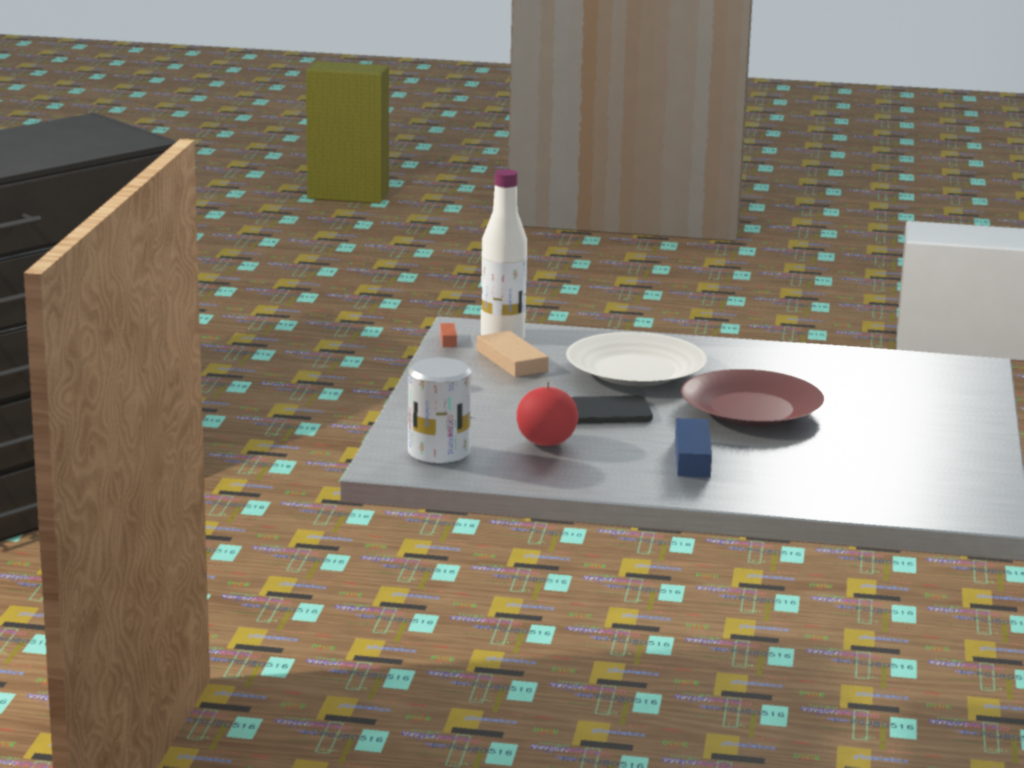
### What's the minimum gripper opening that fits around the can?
0.07 m

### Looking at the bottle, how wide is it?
0.06 m

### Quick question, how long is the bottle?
0.22 m

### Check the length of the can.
0.12 m

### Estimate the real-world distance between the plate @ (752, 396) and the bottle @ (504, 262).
0.39 m

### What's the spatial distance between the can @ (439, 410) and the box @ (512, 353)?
0.34 m

